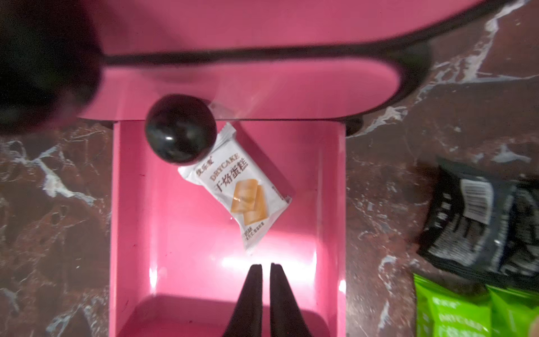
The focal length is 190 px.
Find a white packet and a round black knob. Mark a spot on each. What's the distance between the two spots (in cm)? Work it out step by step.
White packet: pixel (227, 172), depth ≈ 14.3 cm
Round black knob: pixel (180, 121), depth ≈ 7.5 cm
Difference across the image ≈ 2.2 cm
Depth difference = 14.3 − 7.5 = 6.8 cm
Distance = √(difference across the image² + depth difference²) = √(2.2² + 6.8²) = 7.1 cm
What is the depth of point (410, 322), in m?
0.15
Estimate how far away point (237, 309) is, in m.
0.07
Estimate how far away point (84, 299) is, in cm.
19.1
